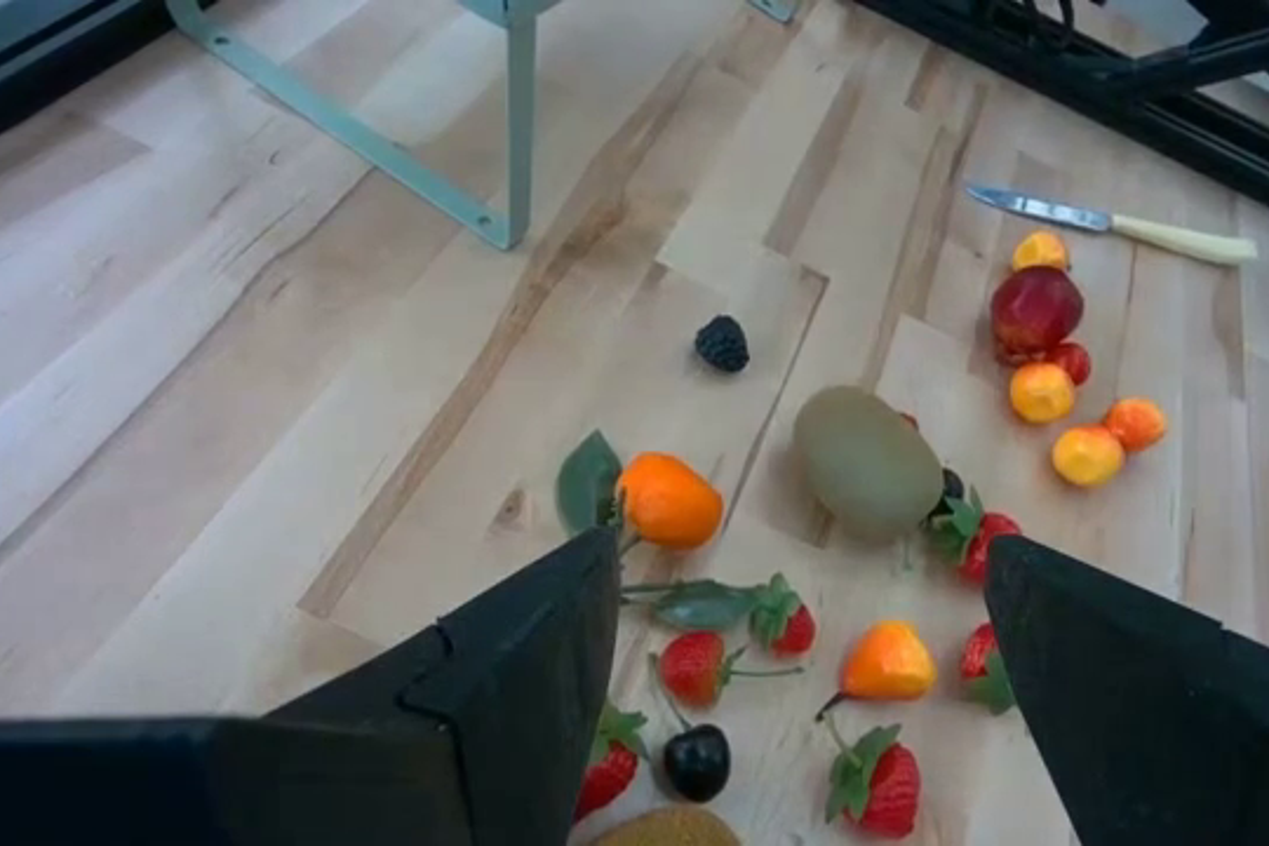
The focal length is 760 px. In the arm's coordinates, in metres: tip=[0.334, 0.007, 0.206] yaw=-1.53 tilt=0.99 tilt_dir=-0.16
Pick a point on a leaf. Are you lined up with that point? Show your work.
Leaf: pixel (593, 466)
Going straight down, the gripper lands at: (613, 786)
Error right in the image ≈ -0.019 m
Error up in the image ≈ 0.125 m
Image right, in the arm's axes = (cos(yaw), sin(yaw)) = (cos(-1.53), sin(-1.53)) = (0.041, -0.999)
Image up, in the arm's axes = (-sin(yaw), cos(yaw)) = (0.999, 0.041)
Move = error right × image right + error up × image up = -0.019 × (0.041, -0.999) + 0.125 × (0.999, 0.041) = (0.124, 0.024) m
New position = tip + move = (0.334, 0.007) + (0.124, 0.024) = (0.458, 0.031) m
Distance to move = √(0.124² + 0.024²) = 0.126 m
Lined up (within 0.02 m)? 0.126 ≥ 0.02, so no
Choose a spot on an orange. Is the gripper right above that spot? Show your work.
Orange: pixel (670, 513)
Going straight down, the gripper lands at: (613, 786)
Error right in the image ≈ 0.010 m
Error up in the image ≈ 0.092 m
Image right, in the arm's axes = (cos(yaw), sin(yaw)) = (cos(-1.53), sin(-1.53)) = (0.041, -0.999)
Image up, in the arm's axes = (-sin(yaw), cos(yaw)) = (0.999, 0.041)
Move = error right × image right + error up × image up = 0.010 × (0.041, -0.999) + 0.092 × (0.999, 0.041) = (0.092, -0.006) m
New position = tip + move = (0.334, 0.007) + (0.092, -0.006) = (0.426, 0.001) m
Distance to move = √(0.092² + (-0.006)²) = 0.092 m
Lined up (within 0.02 m)? 0.092 ≥ 0.02, so no
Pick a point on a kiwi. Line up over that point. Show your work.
Kiwi: pixel (868, 461)
Going straight down, the gripper lands at: (613, 786)
Error right in the image ≈ 0.090 m
Error up in the image ≈ 0.125 m
Image right, in the arm's axes = (cos(yaw), sin(yaw)) = (cos(-1.53), sin(-1.53)) = (0.041, -0.999)
Image up, in the arm's axes = (-sin(yaw), cos(yaw)) = (0.999, 0.041)
Move = error right × image right + error up × image up = 0.090 × (0.041, -0.999) + 0.125 × (0.999, 0.041) = (0.129, -0.085) m
New position = tip + move = (0.334, 0.007) + (0.129, -0.085) = (0.463, -0.078) m
Distance to move = √(0.129² + (-0.085)²) = 0.154 m
Lined up already (within 0.02 m)? 0.154 ≥ 0.02, so no
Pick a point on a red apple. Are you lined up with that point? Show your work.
Red apple: pixel (1037, 301)
Going straight down, the gripper lands at: (613, 786)
Error right in the image ≈ 0.196 m
Error up in the image ≈ 0.240 m
Image right, in the arm's axes = (cos(yaw), sin(yaw)) = (cos(-1.53), sin(-1.53)) = (0.041, -0.999)
Image up, in the arm's axes = (-sin(yaw), cos(yaw)) = (0.999, 0.041)
Move = error right × image right + error up × image up = 0.196 × (0.041, -0.999) + 0.240 × (0.999, 0.041) = (0.248, -0.186) m
New position = tip + move = (0.334, 0.007) + (0.248, -0.186) = (0.582, -0.179) m
Distance to move = √(0.248² + (-0.186)²) = 0.310 m
Lined up (within 0.02 m)? 0.310 ≥ 0.02, so no
